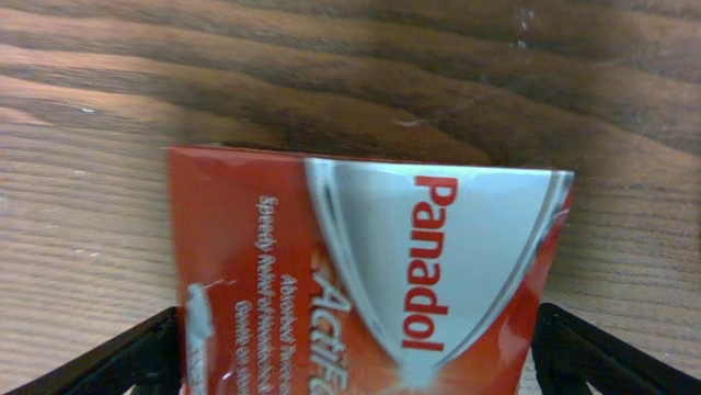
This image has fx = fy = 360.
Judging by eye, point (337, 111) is 103 mm from the camera.
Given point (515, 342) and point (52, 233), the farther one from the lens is point (52, 233).
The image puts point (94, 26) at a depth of 106 mm.
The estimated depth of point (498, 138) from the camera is 100 mm.
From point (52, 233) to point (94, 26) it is 68 mm.
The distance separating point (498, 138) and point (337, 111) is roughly 46 mm.
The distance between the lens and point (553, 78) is 97 mm.
